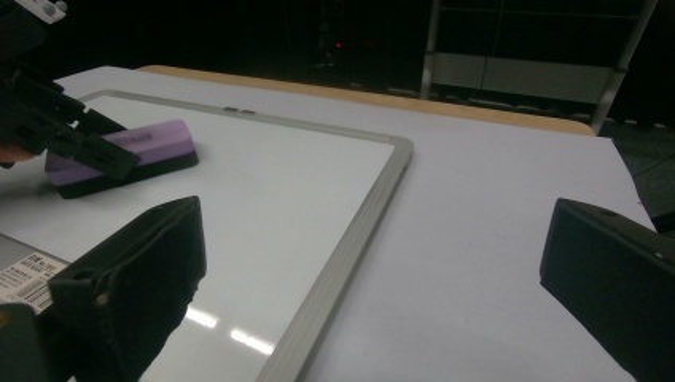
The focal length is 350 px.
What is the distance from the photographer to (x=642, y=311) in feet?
0.22

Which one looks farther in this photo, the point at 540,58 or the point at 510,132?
the point at 540,58

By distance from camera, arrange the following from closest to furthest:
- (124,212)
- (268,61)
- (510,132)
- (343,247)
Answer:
(343,247) → (124,212) → (510,132) → (268,61)

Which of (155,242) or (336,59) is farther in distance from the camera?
(336,59)

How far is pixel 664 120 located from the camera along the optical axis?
6.093 ft

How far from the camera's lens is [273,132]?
14.62 inches

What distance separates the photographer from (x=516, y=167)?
32.3cm

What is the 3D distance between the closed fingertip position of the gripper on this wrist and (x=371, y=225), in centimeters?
13.6

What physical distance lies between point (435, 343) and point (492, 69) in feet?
5.53

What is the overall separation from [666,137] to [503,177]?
2.29 m

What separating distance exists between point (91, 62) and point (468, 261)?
1150 millimetres

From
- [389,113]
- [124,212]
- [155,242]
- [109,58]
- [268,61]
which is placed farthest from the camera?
[268,61]

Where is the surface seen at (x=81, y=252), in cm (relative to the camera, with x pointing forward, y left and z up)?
(22.9, 17.0, -4.1)

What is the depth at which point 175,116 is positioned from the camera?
41.4 cm

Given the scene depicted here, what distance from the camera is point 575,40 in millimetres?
1532

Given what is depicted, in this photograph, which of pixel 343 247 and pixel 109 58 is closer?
pixel 343 247

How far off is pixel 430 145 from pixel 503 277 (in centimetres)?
17.7

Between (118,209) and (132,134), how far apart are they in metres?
0.08

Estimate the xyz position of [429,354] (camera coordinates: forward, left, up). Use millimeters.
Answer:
(177, -47, -84)

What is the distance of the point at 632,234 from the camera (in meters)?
0.07

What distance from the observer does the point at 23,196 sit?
0.28 metres

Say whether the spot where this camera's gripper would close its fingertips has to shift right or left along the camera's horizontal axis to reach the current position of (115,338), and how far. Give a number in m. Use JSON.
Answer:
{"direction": "left", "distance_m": 0.044}

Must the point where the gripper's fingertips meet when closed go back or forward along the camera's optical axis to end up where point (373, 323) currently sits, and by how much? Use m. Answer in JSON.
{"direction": "forward", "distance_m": 0.079}

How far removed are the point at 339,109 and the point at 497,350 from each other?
337mm

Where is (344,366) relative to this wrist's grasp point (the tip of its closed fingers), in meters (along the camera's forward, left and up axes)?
(0.060, 0.005, -0.081)

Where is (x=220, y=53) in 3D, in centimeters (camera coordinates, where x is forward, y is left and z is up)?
(173.8, 58.7, 69.3)

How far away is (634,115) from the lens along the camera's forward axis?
1904 millimetres
